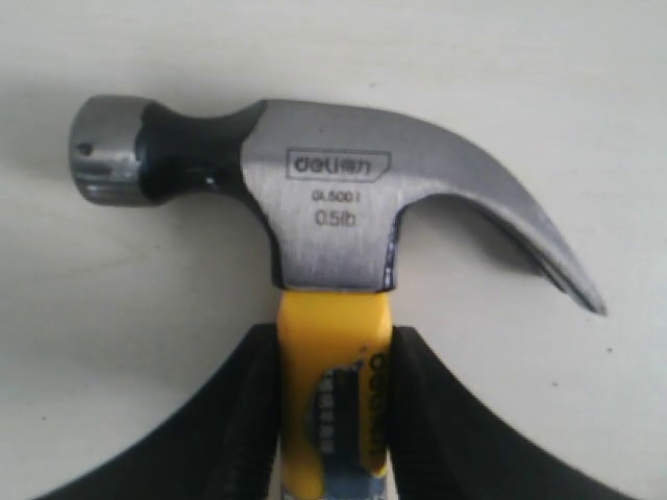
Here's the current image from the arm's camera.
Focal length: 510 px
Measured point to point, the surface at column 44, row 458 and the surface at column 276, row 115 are 11 cm apart.
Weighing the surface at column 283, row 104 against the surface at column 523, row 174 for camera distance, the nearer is the surface at column 283, row 104.
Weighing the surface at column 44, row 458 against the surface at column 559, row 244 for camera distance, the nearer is the surface at column 559, row 244.
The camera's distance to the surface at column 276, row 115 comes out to 9 cm.
